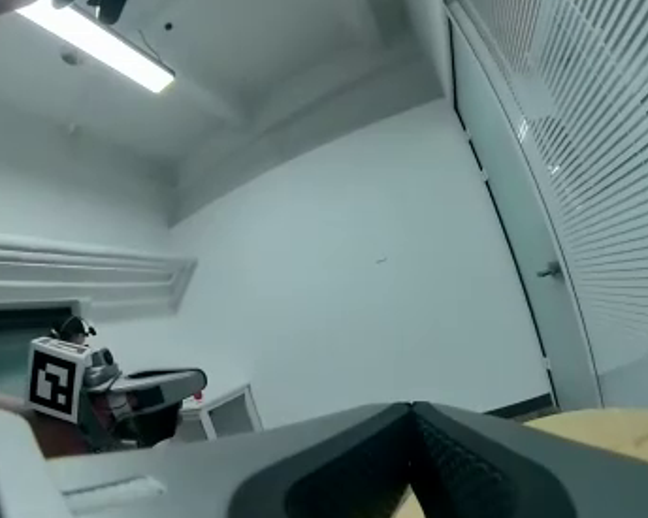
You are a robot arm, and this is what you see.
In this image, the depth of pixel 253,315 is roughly 2.588 m.
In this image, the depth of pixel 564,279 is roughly 0.824 m.
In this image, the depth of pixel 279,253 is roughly 2.481 m.
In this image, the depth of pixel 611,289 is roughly 0.512 m.
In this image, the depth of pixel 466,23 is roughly 0.931 m.
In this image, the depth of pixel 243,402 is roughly 2.599 m.
